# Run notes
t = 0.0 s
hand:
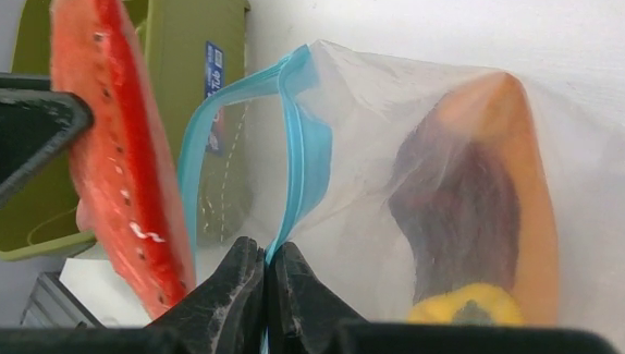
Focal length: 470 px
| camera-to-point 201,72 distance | 17 inches |
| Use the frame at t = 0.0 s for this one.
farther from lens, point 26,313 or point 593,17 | point 26,313 |
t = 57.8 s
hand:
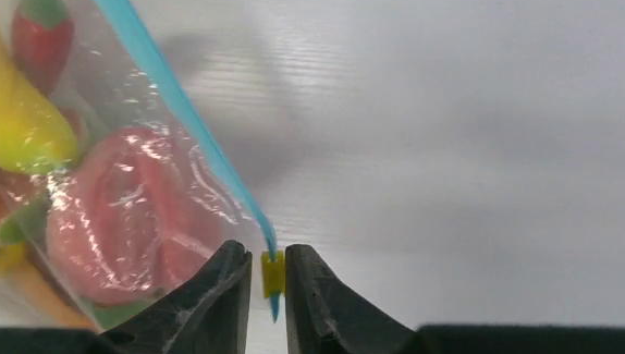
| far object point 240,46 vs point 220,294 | point 240,46 |
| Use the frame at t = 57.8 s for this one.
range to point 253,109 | 12 inches |
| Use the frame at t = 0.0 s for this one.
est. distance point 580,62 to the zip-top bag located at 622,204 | 4 inches |
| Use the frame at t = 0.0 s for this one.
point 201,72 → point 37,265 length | 20 inches |
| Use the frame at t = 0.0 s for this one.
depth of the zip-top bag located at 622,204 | 13 inches |
